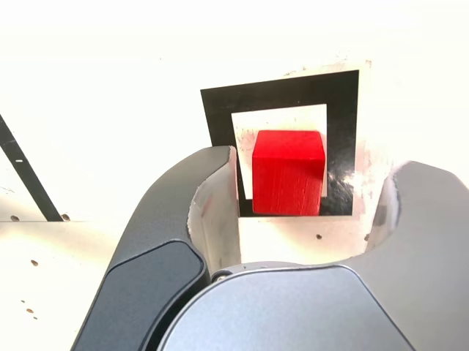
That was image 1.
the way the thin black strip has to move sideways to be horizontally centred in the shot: right.
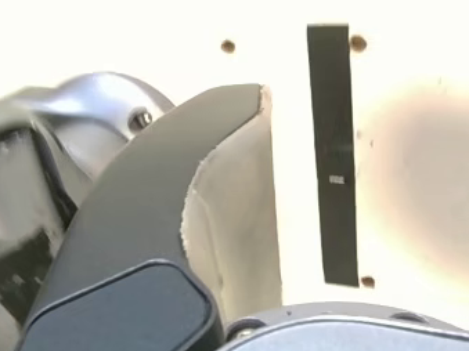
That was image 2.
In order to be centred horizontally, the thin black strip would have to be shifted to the left.
